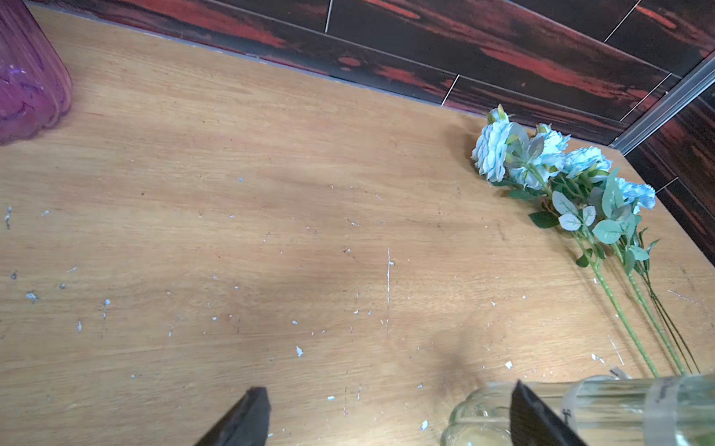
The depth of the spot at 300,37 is 16.0 in.
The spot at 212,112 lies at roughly 13.1 in from the camera.
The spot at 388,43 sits 16.8 in from the camera.
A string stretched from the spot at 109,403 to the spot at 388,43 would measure 18.0 in.
